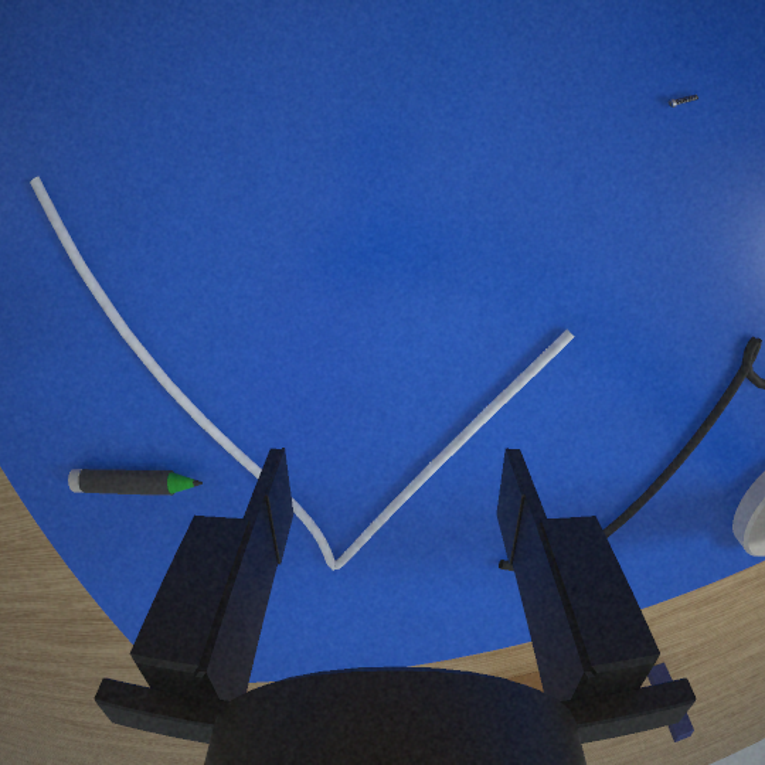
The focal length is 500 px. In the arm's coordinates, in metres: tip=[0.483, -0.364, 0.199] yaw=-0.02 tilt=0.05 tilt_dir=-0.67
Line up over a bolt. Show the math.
Bolt: pixel (682, 101)
Where the gripper would land: (385, 336)
Gap right in the image ~ 0.142 m
Gap up in the image ~ 0.127 m
Image right, in the arm's axes = (cos(yaw), sin(yaw)) = (cos(-0.02), sin(-0.02)) = (1.000, -0.020)
Image up, in the arm's axes = (-sin(yaw), cos(yaw)) = (0.020, 1.000)
Move = gap right * image right + gap up * image up = 0.142 * (1.000, -0.020) + 0.127 * (0.020, 1.000) = (0.145, 0.124) m
New position = tip + move = (0.483, -0.364) + (0.145, 0.124) = (0.628, -0.240) m
Distance to move = sqrt(0.145**2 + 0.124**2) = 0.191 m
Lined up before the move (within 0.02 m)? 0.191 >= 0.02, so no
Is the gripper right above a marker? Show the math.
Marker: pixel (129, 482)
Where the gripper would land: (385, 336)
Gap right in the image ~ -0.149 m
Gap up in the image ~ -0.080 m
Image right, in the arm's axes = (cos(yaw), sin(yaw)) = (cos(-0.02), sin(-0.02)) = (1.000, -0.020)
Image up, in the arm's axes = (-sin(yaw), cos(yaw)) = (0.020, 1.000)
Move = gap right * image right + gap up * image up = -0.149 * (1.000, -0.020) + (-0.080) * (0.020, 1.000) = (-0.151, -0.077) m
New position = tip + move = (0.483, -0.364) + (-0.151, -0.077) = (0.332, -0.441) m
Distance to move = sqrt((-0.151)**2 + (-0.077)**2) = 0.169 m
Lined up (within 0.02 m)? 0.169 >= 0.02, so no
